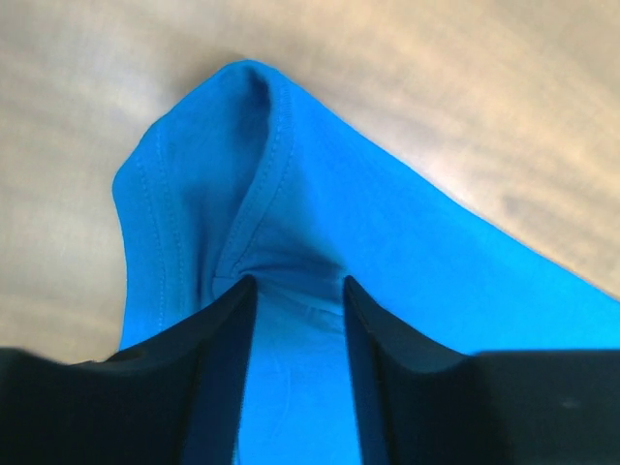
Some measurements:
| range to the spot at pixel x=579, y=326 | 20.8 centimeters |
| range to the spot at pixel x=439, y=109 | 14.7 centimeters |
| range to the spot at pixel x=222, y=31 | 12.2 centimeters |
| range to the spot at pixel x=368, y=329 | 9.9 centimeters |
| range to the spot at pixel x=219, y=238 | 14.0 centimeters |
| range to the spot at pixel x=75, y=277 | 13.8 centimeters |
